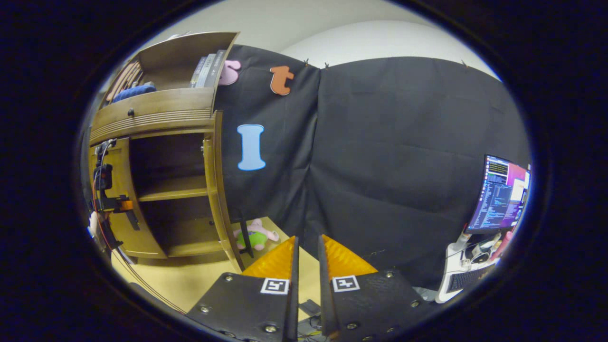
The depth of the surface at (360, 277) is 2.4 inches.
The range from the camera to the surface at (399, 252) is 15.1 inches.
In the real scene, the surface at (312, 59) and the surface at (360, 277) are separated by 47.4 inches, point to point.
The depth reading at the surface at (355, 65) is 21.0 inches.
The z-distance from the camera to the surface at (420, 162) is 14.4 inches.
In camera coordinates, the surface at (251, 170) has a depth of 21.6 inches.
